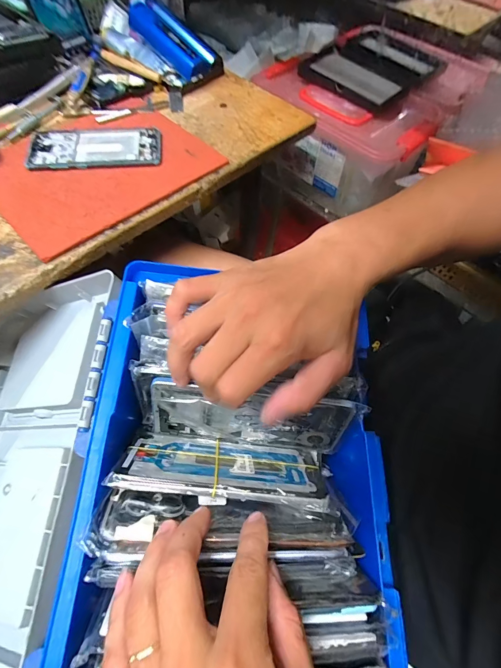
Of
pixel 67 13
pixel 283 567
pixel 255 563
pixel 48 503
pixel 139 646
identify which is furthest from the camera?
pixel 67 13

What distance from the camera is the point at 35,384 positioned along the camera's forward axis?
35.4 centimetres

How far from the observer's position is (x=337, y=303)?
0.725 feet

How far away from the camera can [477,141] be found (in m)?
0.51

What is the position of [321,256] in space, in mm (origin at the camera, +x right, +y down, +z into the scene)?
(49, -54, 233)

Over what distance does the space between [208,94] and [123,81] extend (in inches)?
4.72

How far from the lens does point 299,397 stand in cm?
21.4

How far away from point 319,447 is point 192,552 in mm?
167

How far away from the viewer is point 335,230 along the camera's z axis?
0.25m

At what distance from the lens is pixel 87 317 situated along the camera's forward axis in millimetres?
354

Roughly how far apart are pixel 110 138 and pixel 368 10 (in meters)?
0.65

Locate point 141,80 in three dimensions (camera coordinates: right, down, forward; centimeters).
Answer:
(-15.2, -35.2, 46.5)

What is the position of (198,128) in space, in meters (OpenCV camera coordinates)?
(-0.071, -0.283, 0.462)

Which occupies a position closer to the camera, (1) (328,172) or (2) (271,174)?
(1) (328,172)

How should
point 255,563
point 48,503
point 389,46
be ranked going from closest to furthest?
point 255,563
point 48,503
point 389,46

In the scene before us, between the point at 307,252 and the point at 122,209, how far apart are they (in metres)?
0.24

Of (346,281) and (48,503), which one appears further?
(48,503)

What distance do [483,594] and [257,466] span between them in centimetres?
16.0

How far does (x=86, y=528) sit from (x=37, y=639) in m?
0.07

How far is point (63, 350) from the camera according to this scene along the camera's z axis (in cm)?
35.6

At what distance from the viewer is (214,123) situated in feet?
1.55

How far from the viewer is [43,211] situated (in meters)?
0.36

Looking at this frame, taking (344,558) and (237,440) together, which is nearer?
(344,558)
